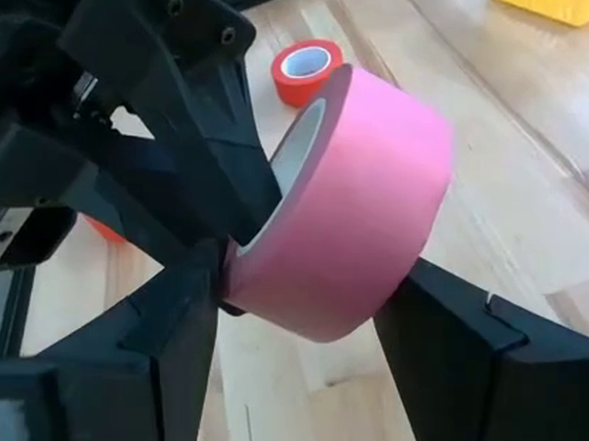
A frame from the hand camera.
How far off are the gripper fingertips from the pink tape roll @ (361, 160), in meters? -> 0.035 m
